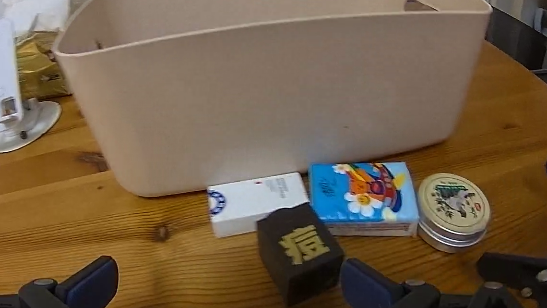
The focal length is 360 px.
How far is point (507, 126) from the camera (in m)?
0.27
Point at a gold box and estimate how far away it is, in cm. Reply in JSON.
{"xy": [39, 68], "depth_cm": 37.1}
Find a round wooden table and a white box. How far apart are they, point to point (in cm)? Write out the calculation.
Round wooden table: pixel (39, 217), depth ≈ 25.2 cm
White box: pixel (255, 205), depth ≈ 21.7 cm
Gap across the image ≈ 16.6 cm
Depth gap = 25.2 − 21.7 = 3.5 cm
Distance = √(gap across the image² + depth gap²) = √(16.6² + 3.5²) = 17.0 cm
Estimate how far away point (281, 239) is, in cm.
17.6
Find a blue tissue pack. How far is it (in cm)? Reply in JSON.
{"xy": [365, 201], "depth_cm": 19.9}
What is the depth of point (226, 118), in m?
0.20
